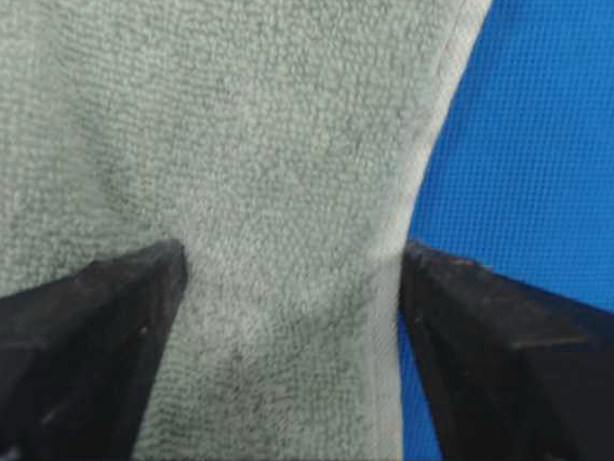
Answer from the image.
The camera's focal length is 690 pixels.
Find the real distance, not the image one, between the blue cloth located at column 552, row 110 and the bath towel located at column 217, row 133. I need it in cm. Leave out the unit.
8.0
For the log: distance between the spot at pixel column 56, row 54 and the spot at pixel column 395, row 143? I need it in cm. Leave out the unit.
7.8
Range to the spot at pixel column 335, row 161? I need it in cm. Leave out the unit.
15.1
